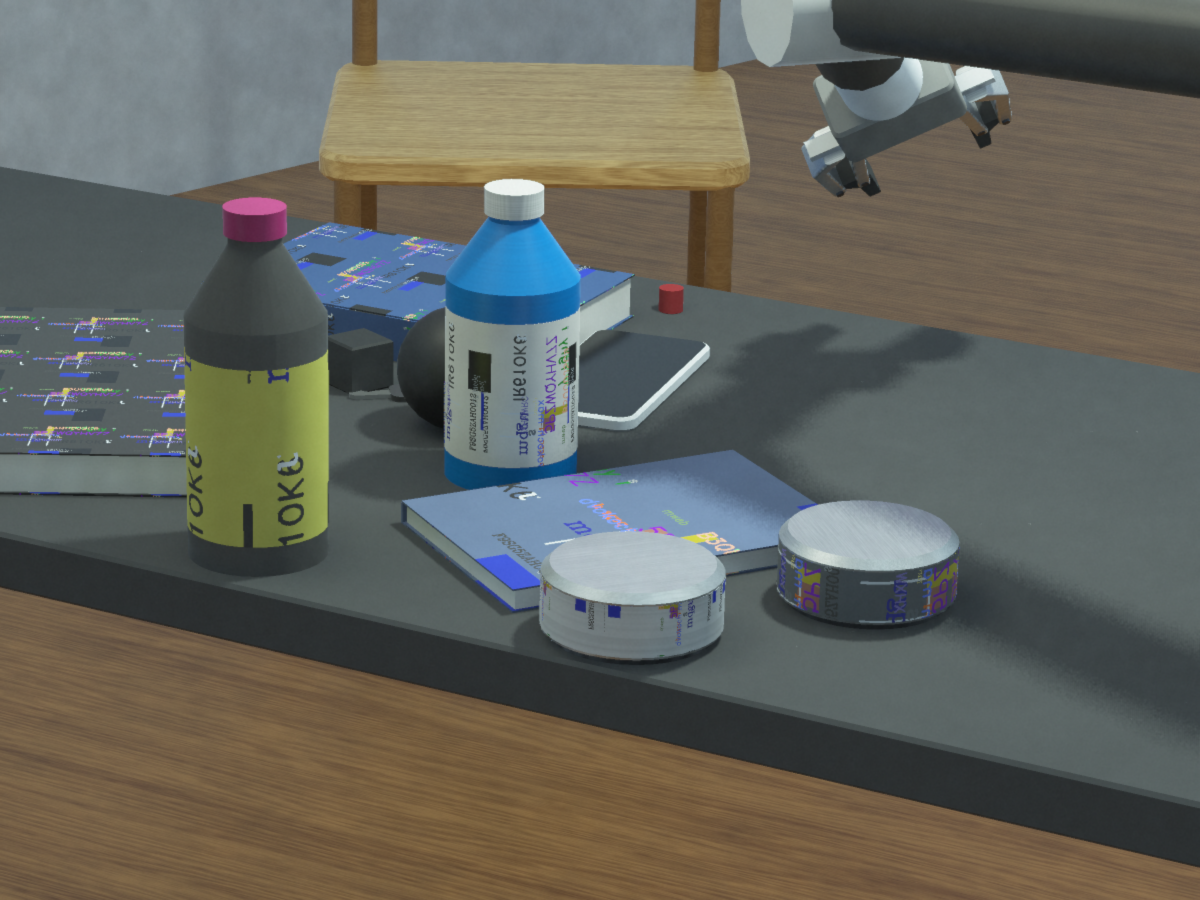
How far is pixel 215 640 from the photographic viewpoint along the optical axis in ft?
11.78

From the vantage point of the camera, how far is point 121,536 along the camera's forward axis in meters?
1.75

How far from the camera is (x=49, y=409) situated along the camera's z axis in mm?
1851

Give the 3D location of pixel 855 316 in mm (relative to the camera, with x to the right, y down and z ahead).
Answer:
(151, -79, 2107)

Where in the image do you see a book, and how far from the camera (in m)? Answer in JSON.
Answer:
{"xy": [603, 501], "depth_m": 1.772}

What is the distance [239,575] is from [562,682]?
0.596ft

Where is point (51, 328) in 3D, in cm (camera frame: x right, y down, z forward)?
(-30.4, -6.7, 197.9)

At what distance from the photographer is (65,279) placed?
2141 mm

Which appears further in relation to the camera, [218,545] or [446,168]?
[446,168]

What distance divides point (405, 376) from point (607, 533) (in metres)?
0.25

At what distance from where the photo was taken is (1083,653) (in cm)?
163.4

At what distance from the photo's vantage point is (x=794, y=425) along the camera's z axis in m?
1.92

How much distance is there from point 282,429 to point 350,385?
0.894ft

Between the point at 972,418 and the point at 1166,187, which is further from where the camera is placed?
the point at 1166,187

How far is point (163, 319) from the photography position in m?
2.00

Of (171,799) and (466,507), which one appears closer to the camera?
(466,507)

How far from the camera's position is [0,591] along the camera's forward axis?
3699 millimetres

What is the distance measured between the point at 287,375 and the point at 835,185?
436 mm

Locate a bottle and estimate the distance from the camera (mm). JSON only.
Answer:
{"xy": [511, 348], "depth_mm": 1784}
